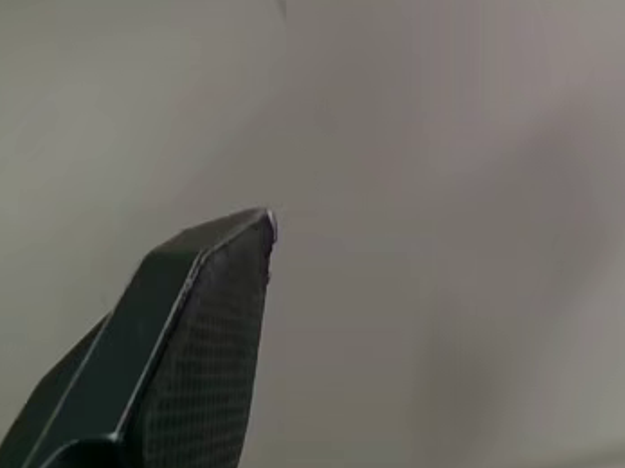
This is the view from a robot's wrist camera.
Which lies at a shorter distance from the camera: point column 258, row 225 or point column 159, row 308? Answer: point column 159, row 308
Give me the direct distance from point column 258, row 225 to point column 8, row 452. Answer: 0.04 m
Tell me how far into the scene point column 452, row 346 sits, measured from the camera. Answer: 0.13 m
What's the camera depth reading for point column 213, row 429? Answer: 0.08 m
